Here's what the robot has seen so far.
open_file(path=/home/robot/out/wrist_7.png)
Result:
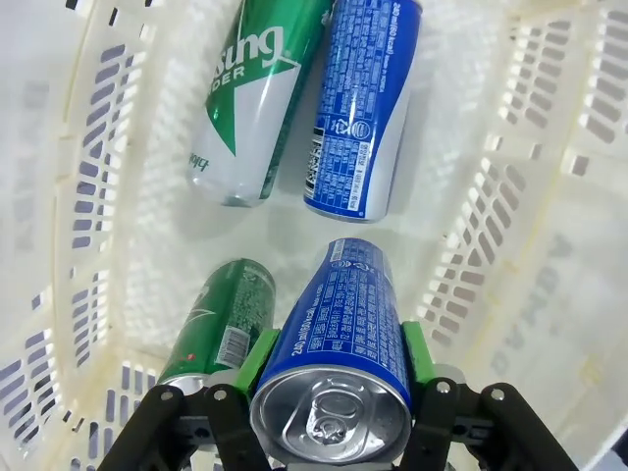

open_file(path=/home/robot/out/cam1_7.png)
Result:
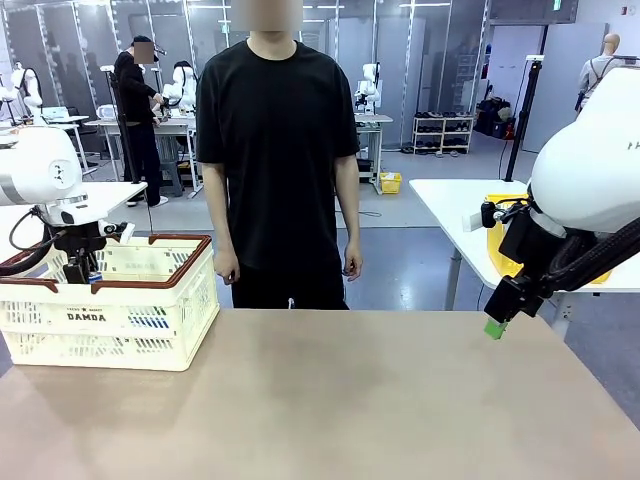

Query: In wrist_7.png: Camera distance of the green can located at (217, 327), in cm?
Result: 18.6
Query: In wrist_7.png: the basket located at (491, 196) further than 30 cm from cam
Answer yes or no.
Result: No
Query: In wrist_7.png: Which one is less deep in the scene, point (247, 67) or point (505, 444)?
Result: point (505, 444)
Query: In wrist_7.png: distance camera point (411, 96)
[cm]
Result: 21.9
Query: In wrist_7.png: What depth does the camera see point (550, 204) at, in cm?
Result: 14.8
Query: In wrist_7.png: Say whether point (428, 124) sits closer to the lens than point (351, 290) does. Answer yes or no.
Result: No
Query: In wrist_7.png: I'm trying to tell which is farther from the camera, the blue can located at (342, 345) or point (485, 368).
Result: point (485, 368)
